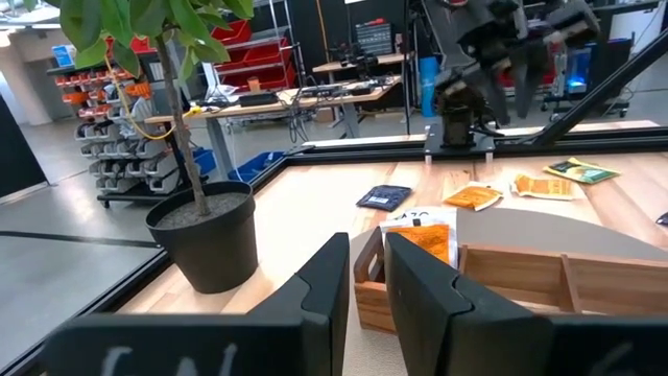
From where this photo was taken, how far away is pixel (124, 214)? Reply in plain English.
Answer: The camera is 9.7ft from pixel (124, 214).
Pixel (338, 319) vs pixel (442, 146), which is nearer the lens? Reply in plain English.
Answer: I'd say pixel (338, 319).
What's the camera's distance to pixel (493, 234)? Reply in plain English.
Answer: 1.3ft from the camera.
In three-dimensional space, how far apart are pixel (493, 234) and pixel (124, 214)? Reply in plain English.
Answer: Estimated: 10.7ft.
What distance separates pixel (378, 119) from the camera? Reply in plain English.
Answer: Approximately 13.1ft.
